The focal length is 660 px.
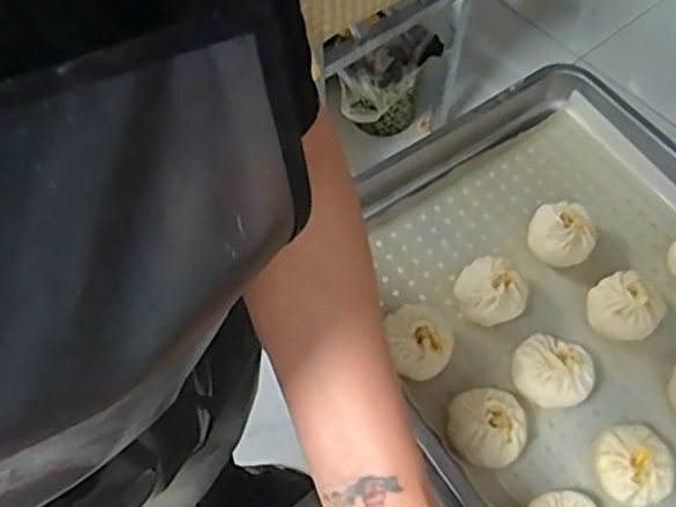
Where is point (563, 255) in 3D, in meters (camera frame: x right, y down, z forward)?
(0.212, 0.001, 0.622)

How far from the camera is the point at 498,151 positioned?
72.4cm

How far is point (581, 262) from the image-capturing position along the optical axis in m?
0.646

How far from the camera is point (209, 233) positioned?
0.253 metres

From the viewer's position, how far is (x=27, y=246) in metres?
0.213

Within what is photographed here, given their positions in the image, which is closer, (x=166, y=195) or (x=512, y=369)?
(x=166, y=195)

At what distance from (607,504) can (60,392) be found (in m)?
0.468

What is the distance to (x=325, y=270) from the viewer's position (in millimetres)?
385

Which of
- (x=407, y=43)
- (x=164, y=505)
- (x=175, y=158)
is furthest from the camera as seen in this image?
(x=407, y=43)

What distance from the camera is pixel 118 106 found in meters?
0.219

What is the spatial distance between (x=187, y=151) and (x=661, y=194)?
0.590m

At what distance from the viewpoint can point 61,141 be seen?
0.210 meters

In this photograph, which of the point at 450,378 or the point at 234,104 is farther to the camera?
the point at 450,378

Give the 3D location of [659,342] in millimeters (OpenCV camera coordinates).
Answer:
(295, 82, 612)

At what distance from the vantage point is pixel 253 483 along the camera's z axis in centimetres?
124.4

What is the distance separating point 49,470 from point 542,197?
0.564m

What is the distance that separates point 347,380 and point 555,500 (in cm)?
24.4

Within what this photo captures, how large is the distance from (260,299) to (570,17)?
2.007 meters

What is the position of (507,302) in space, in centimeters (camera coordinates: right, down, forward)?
(15.0, 4.3, 58.9)

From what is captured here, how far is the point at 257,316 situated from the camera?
39.7 cm

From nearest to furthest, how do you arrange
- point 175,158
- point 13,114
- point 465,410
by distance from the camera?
1. point 13,114
2. point 175,158
3. point 465,410

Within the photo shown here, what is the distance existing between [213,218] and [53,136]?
0.065 metres

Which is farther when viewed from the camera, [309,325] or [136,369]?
[309,325]
